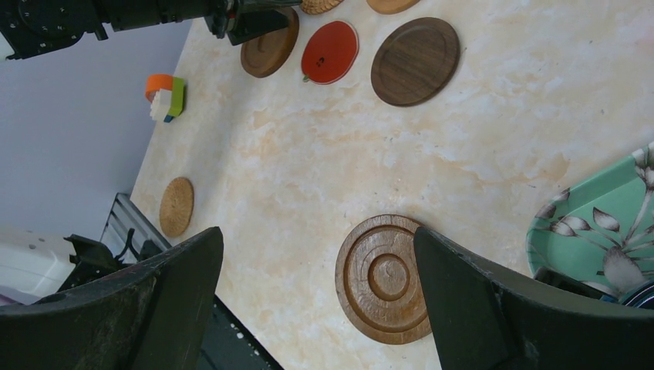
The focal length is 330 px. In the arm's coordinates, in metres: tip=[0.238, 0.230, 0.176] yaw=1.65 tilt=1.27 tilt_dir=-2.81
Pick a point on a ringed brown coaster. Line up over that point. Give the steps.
Ringed brown coaster: at (378, 281)
Where the gripper would land: (444, 261)
Error right in the image ≈ -0.059 m
Error up in the image ≈ -0.014 m
Image right, in the arm's axes = (cos(yaw), sin(yaw)) = (cos(1.65), sin(1.65)) = (-0.079, 0.997)
Image up, in the arm's axes = (-sin(yaw), cos(yaw)) = (-0.997, -0.079)
Move = error right × image right + error up × image up = -0.059 × (-0.079, 0.997) + (-0.014) × (-0.997, -0.079) = (0.019, -0.058) m
Target = tip + move = (0.238, 0.230) + (0.019, -0.058) = (0.257, 0.172) m
Distance to move = √(0.019² + (-0.058)²) = 0.061 m
Lined up before moving (within 0.02 m)? 0.061 ≥ 0.02, so no
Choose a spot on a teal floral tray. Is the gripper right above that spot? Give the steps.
Teal floral tray: at (591, 230)
Where the gripper would land: (444, 261)
Error right in the image ≈ 0.100 m
Error up in the image ≈ 0.013 m
Image right, in the arm's axes = (cos(yaw), sin(yaw)) = (cos(1.65), sin(1.65)) = (-0.079, 0.997)
Image up, in the arm's axes = (-sin(yaw), cos(yaw)) = (-0.997, -0.079)
Move = error right × image right + error up × image up = 0.100 × (-0.079, 0.997) + 0.013 × (-0.997, -0.079) = (-0.021, 0.099) m
Target = tip + move = (0.238, 0.230) + (-0.021, 0.099) = (0.217, 0.329) m
Distance to move = √((-0.021)² + 0.099²) = 0.101 m
Lined up (within 0.02 m)? 0.101 ≥ 0.02, so no
